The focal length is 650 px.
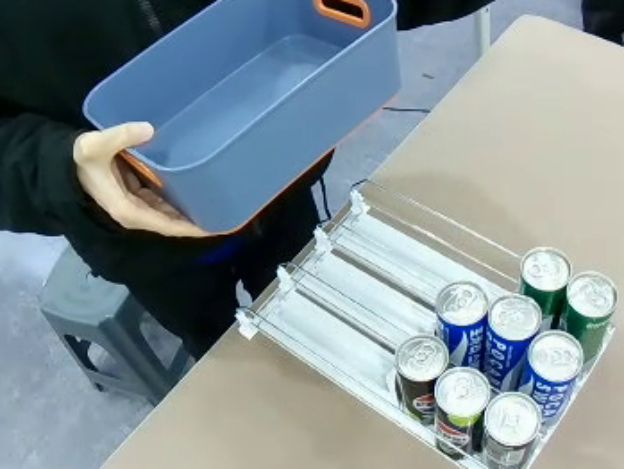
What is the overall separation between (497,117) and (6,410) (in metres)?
1.658

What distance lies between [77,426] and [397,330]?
1320 millimetres

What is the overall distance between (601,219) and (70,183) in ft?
2.125

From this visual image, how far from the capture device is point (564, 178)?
84.6 centimetres

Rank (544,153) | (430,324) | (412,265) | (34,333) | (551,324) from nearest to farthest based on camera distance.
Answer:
(551,324), (430,324), (412,265), (544,153), (34,333)

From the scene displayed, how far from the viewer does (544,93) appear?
94.8cm

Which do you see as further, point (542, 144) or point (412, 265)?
point (542, 144)

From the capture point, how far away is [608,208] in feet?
2.636

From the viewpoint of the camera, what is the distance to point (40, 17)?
1.970 feet

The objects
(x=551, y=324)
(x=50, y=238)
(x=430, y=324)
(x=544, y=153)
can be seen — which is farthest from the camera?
(x=50, y=238)

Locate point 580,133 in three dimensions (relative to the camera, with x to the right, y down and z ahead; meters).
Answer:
(0.395, -0.154, 0.889)

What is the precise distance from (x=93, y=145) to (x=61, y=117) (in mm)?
170

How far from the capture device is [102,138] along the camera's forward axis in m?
0.536

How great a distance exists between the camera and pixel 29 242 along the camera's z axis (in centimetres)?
220.8

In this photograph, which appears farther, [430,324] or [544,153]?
[544,153]

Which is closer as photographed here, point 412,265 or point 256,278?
point 412,265

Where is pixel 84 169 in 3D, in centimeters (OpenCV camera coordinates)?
(-20.5, -6.2, 55.7)

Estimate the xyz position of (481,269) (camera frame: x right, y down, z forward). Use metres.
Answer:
(0.212, 0.041, 0.782)

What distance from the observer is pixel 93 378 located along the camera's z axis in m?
1.728

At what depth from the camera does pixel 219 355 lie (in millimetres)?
778

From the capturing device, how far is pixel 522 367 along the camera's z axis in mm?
600

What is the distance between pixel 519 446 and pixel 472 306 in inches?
5.52

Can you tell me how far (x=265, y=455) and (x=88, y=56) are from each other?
482 millimetres
